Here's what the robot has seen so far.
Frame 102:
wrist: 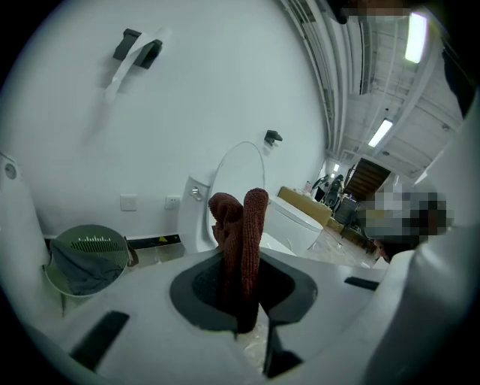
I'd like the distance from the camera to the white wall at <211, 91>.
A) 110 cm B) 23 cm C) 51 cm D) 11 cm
C)
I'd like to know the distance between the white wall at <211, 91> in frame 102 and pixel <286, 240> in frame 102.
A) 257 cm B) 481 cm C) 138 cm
C)
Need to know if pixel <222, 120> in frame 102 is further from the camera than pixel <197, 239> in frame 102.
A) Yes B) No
A)
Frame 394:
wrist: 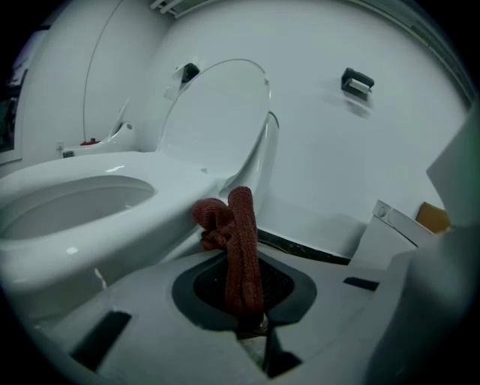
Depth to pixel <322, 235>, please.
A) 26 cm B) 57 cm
B)
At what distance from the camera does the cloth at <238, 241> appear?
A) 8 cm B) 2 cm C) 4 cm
A)
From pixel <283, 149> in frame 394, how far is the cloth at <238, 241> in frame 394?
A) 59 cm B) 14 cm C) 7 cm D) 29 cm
A)
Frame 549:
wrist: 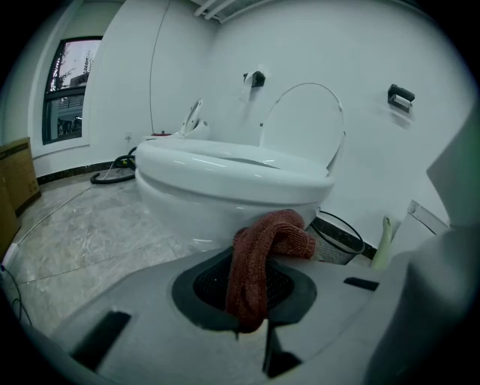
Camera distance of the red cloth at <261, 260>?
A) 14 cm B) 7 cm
B)
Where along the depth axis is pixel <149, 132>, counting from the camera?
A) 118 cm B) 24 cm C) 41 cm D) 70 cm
A)
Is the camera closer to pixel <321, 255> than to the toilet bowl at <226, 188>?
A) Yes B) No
B)
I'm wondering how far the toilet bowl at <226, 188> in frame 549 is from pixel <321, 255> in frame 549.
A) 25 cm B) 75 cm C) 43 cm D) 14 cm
B)
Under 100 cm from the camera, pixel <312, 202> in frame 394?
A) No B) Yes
B)
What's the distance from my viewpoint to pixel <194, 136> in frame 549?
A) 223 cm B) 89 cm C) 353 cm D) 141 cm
B)
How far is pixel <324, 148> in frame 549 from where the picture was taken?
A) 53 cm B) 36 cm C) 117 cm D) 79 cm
B)
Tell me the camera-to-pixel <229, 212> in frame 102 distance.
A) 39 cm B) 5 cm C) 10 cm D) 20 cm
C)
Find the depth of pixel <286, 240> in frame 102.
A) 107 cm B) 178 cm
A)
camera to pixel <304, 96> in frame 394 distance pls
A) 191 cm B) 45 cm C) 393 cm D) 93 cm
B)
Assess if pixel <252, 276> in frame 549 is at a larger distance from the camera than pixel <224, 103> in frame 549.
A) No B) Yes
A)
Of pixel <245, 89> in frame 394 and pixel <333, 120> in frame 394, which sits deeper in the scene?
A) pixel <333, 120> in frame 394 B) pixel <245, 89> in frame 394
A)
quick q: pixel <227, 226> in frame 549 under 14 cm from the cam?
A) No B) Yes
B)
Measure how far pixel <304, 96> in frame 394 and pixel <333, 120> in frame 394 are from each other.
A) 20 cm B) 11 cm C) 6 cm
A)
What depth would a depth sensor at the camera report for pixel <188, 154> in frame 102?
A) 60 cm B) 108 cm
A)
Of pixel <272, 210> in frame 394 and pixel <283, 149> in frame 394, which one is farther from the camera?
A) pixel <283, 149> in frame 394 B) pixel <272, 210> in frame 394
B)
